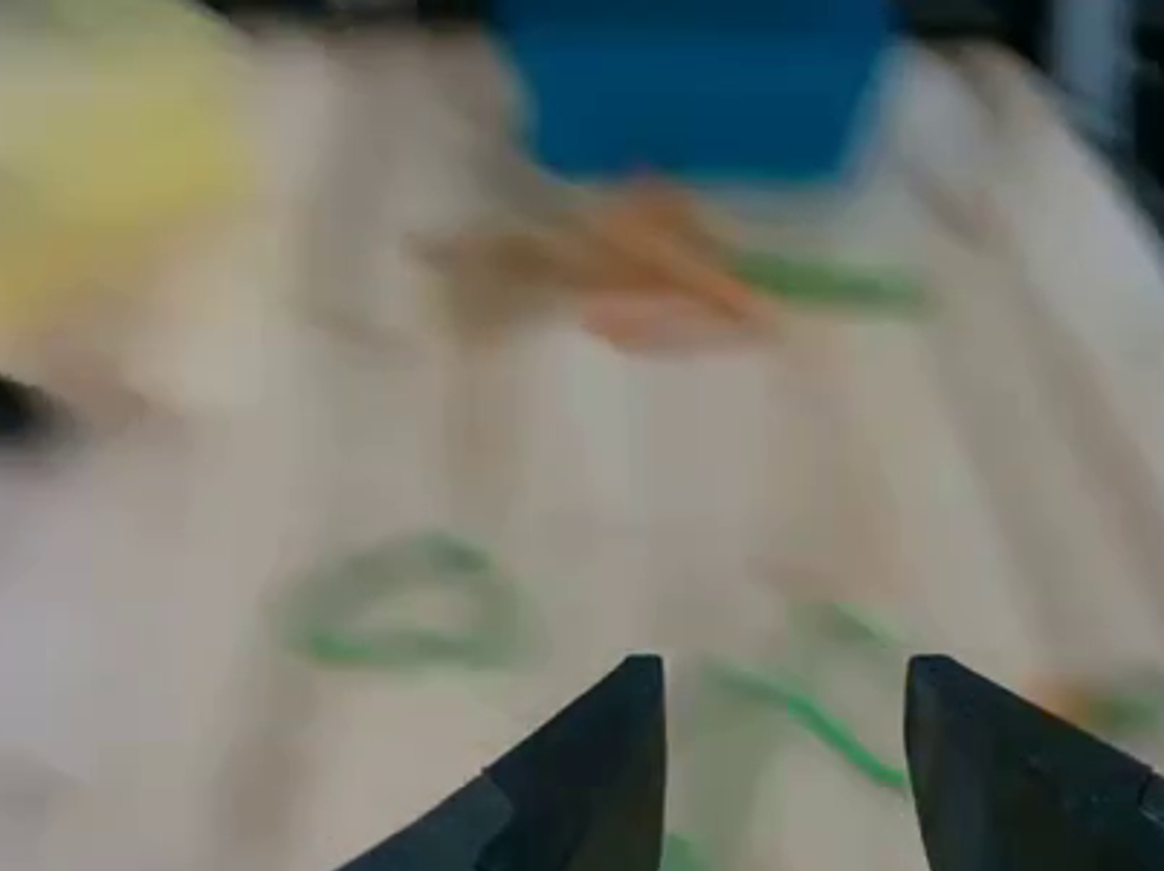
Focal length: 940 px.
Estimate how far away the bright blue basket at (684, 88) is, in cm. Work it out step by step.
Real span ≈ 16.5 cm
Edge pixels: (528, 91), (870, 91)
Apparent span = 870 − 528 = 342 px
Distance from the camera = focal length × real span / apparent span = 940 × 16.5 / 342 = 45.4 cm
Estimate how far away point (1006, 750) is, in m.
0.079
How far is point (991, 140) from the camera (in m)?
0.534
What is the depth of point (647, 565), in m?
0.319
